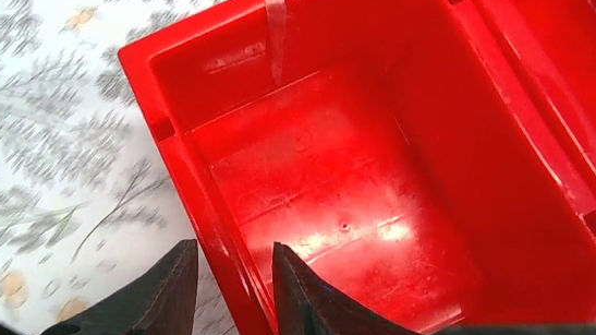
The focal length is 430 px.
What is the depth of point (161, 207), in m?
0.221
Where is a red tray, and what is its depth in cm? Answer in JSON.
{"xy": [403, 159], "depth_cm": 20.8}
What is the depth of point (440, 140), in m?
0.188
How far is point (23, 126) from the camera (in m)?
0.232
